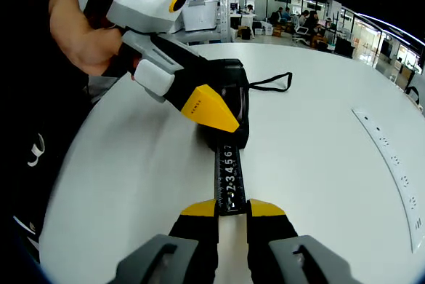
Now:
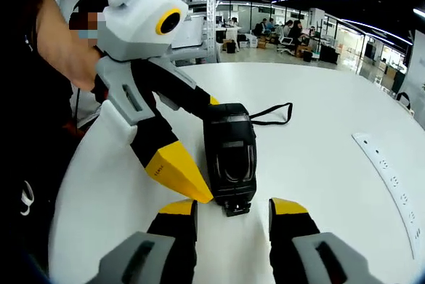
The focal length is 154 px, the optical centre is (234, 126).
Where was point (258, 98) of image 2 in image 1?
[264, 74]
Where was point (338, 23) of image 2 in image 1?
[355, 17]
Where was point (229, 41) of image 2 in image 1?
[245, 28]
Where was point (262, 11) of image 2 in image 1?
[278, 0]
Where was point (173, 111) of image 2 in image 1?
hidden
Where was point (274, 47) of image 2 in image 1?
[289, 36]
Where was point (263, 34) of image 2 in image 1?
[279, 23]
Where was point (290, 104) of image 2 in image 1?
[290, 73]
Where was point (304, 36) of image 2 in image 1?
[320, 26]
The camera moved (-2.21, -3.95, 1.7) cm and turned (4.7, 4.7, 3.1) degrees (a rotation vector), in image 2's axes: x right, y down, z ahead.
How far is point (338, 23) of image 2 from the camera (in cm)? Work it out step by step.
Same point in image 1: (355, 17)
Lens distortion: too large to triangulate
Estimated depth ≈ 372.3 cm
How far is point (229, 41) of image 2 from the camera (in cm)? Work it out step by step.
Same point in image 1: (245, 28)
Lens distortion: too large to triangulate
Estimated depth ≈ 374.4 cm
